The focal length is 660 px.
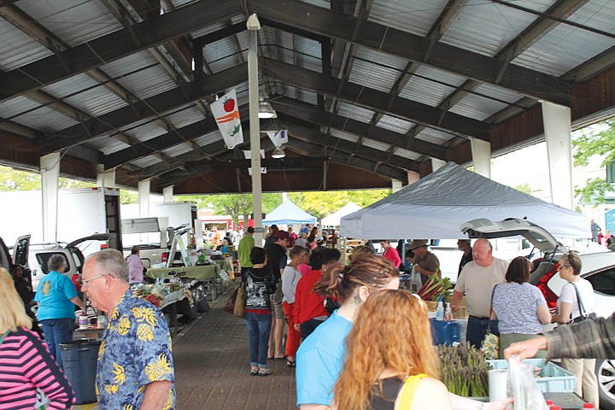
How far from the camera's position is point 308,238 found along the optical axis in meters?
22.6

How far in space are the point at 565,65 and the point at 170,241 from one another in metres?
14.2

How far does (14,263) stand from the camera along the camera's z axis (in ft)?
36.4

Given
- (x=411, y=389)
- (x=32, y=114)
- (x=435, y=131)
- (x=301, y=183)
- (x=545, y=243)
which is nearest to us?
(x=411, y=389)

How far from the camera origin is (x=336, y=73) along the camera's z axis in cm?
1839

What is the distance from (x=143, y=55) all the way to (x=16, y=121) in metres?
3.94

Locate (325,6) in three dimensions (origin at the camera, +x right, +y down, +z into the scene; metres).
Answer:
(0.36, -4.11, 13.65)

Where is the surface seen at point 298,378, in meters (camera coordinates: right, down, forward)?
(-0.04, 0.76, 2.88)

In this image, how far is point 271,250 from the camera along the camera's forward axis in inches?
426

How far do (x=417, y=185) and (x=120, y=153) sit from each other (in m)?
18.2

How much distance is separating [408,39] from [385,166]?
18.7 m

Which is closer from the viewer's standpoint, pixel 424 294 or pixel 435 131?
pixel 424 294

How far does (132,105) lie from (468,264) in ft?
43.8

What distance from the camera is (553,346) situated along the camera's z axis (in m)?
2.69

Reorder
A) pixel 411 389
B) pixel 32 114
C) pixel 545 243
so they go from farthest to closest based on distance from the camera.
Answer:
pixel 32 114 → pixel 545 243 → pixel 411 389

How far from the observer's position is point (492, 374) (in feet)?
12.5

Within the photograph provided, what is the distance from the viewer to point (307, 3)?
42.3ft

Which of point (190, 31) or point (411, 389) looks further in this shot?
point (190, 31)

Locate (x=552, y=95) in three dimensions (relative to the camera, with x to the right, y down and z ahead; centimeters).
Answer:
(474, -212, 1277)

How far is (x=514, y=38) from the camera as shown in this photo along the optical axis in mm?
11656

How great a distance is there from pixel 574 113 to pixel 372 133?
35.1 feet

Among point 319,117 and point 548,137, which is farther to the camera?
point 319,117

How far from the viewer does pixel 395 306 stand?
2.32 metres
